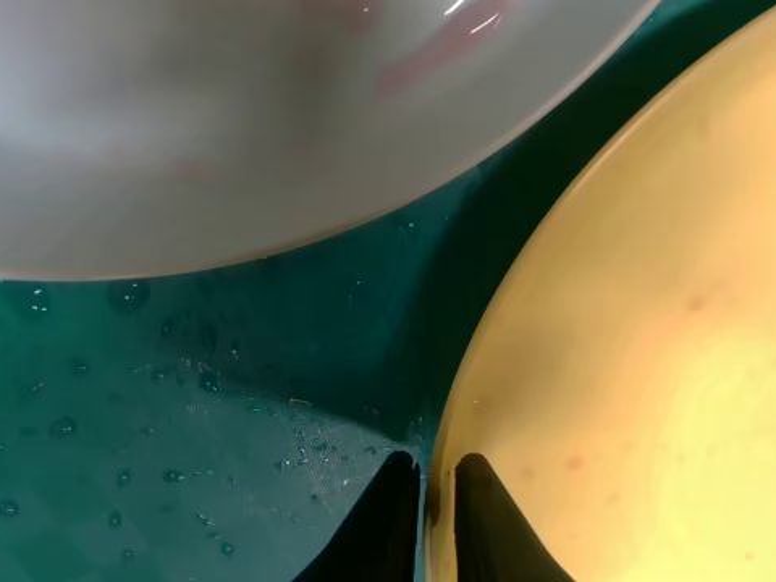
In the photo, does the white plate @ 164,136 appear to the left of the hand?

yes

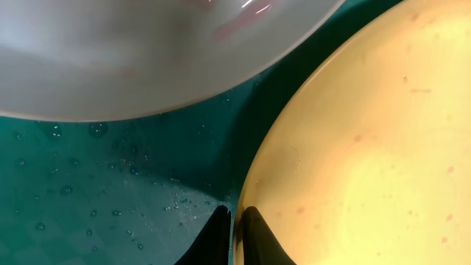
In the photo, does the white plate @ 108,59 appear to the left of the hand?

yes

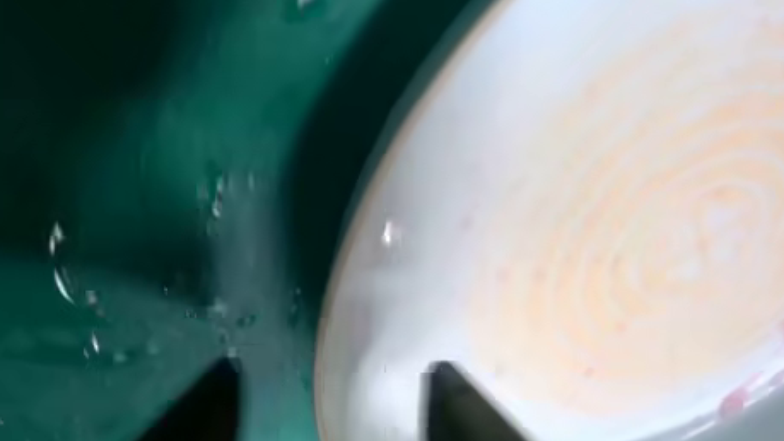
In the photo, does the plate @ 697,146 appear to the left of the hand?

no

